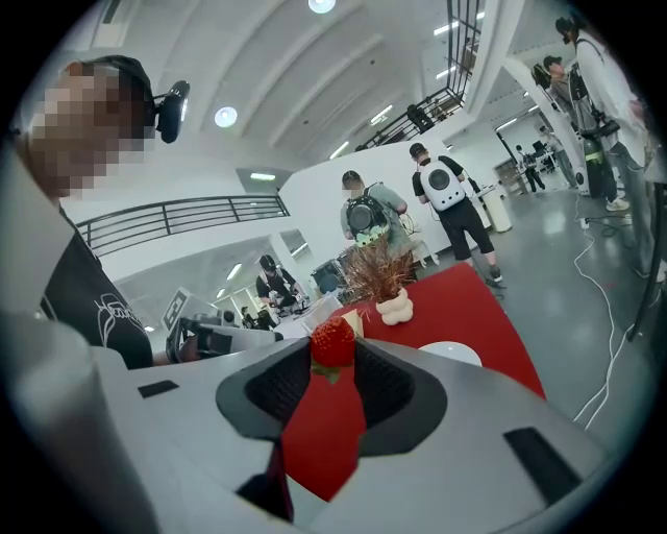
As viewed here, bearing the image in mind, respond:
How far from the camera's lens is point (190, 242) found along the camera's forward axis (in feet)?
7.491

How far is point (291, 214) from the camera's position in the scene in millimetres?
4272

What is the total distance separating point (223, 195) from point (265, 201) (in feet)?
3.783

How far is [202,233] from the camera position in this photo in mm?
2509

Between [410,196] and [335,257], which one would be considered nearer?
[410,196]

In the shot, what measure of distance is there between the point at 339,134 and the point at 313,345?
6829mm

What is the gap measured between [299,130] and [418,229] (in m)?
5.180

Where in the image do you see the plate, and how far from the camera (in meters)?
[450,353], 0.216 meters

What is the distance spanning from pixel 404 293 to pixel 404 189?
10.238ft

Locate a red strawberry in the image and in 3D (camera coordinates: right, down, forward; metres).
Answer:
(331, 341), at (-0.001, 0.055, 0.106)

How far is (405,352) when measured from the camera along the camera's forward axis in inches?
3.07

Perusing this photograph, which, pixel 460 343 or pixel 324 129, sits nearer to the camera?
pixel 460 343

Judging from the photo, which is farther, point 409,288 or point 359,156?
point 359,156

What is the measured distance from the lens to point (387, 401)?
68mm

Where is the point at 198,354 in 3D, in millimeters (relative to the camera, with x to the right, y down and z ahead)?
(-161, 108, 138)

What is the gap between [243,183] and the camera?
13.144 ft

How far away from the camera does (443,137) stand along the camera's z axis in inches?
115.05

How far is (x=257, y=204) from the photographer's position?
3.913 meters

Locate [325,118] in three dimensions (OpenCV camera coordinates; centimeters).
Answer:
(-26.4, -509.4, 434.0)
